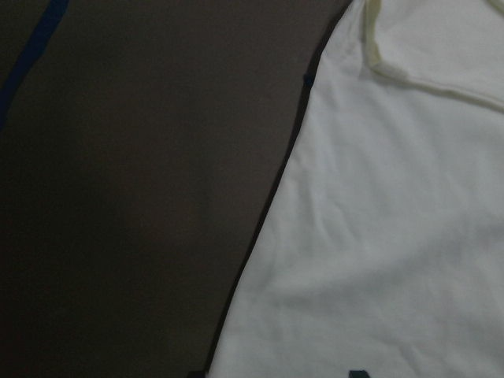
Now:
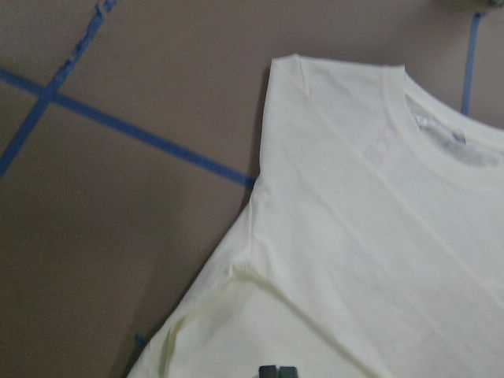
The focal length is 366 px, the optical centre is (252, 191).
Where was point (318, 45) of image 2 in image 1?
out of view
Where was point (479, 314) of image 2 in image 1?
out of view
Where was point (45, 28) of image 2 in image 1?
out of view
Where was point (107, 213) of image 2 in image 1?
out of view
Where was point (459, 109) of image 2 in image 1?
out of view
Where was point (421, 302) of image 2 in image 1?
out of view
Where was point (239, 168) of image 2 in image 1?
out of view
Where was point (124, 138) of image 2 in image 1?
out of view
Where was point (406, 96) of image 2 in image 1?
out of view
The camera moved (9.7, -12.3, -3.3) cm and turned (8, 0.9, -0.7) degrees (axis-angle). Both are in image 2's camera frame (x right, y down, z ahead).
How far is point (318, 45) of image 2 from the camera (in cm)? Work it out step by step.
In image 1: out of view, so can't triangulate
Estimated depth ≈ 40.5 cm
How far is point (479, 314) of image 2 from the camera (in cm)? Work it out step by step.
In image 1: out of view, so can't triangulate
Estimated depth ≈ 34.3 cm
